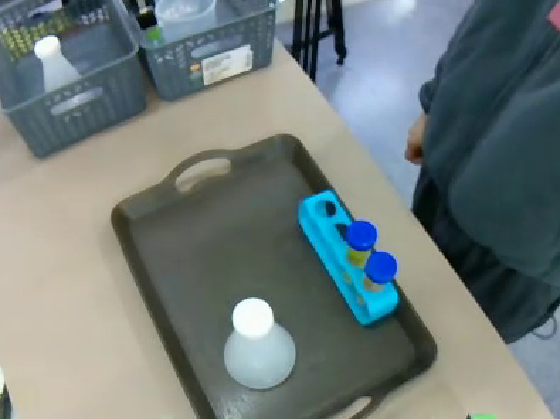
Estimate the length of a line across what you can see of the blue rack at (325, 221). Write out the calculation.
Physical size ≈ 17.5 cm
Edges: (310, 197), (384, 316)
Size in the image = sqrt((384 - 310)^2 + (316 - 197)^2) = 140 px
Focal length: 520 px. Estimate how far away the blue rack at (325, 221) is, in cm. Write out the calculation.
Distance = focal length * physical size / size in the image = 520 * 17.5 / 140 = 65.0 cm
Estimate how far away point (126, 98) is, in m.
0.71
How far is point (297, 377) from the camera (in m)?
0.60
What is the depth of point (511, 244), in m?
0.61
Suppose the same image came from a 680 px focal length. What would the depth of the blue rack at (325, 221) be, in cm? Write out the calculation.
Distance = focal length * physical size / size in the image = 680 * 17.5 / 140 = 85.0 cm
